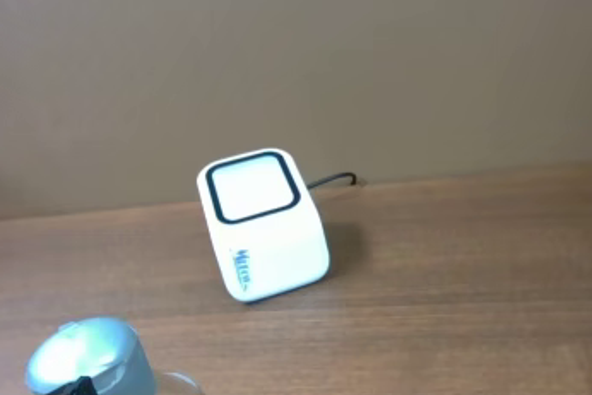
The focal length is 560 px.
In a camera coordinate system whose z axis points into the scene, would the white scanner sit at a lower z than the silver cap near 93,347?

No

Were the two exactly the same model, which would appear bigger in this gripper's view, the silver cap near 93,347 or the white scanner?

The silver cap

